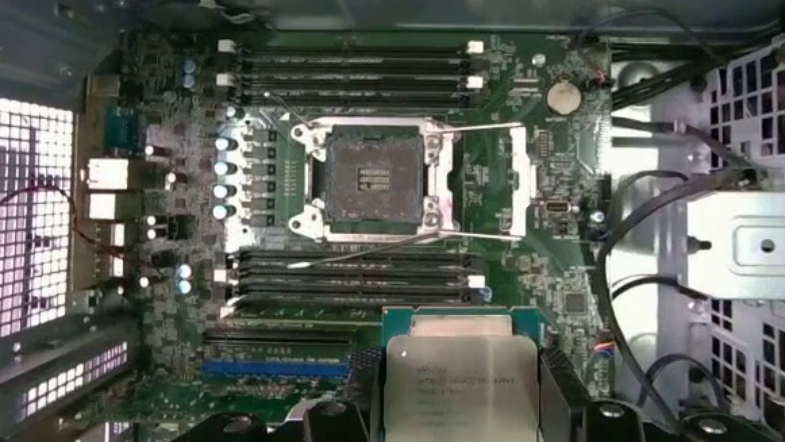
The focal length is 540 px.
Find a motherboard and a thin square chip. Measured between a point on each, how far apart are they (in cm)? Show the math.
Motherboard: pixel (320, 179), depth ≈ 32.5 cm
Thin square chip: pixel (374, 173), depth ≈ 32.4 cm
Offset in the image plane ≈ 3.3 cm
Depth offset = 32.5 - 32.4 = 0.1 cm
Straight-line distance = √(offset in the image plane² + depth offset²) = √(3.3² + 0.1²) = 3.3 cm
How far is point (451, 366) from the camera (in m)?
0.15
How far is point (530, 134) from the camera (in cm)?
32.6
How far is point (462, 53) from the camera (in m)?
0.32
